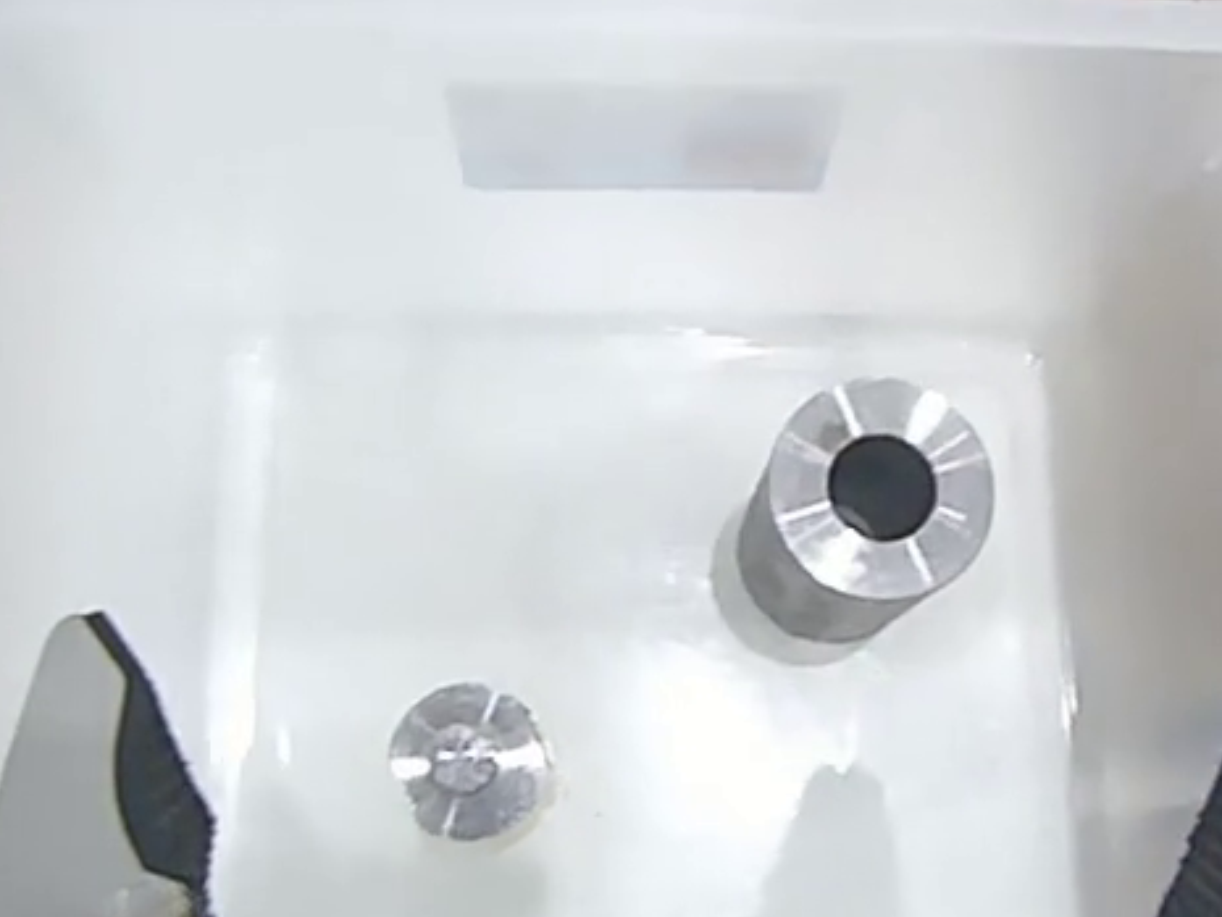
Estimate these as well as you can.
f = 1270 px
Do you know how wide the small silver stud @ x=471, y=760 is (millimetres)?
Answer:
22
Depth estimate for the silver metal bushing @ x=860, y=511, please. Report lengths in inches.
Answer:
8.3
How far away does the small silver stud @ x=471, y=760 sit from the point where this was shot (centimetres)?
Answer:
19.0
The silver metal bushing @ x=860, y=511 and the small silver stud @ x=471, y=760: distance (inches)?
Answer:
2.9
